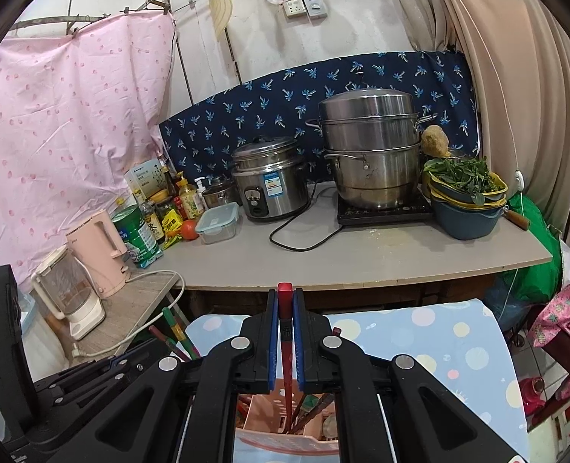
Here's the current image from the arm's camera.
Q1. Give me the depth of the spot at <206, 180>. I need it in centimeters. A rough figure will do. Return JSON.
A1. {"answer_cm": 115}

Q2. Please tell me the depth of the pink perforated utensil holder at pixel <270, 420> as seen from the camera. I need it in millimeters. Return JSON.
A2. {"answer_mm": 226}

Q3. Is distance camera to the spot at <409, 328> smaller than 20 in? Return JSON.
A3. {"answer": true}

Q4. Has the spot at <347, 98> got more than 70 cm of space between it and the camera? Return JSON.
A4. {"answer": false}

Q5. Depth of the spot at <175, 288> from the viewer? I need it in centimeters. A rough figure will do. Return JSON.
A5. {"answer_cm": 60}

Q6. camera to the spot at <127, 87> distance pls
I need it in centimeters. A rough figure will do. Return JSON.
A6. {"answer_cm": 71}

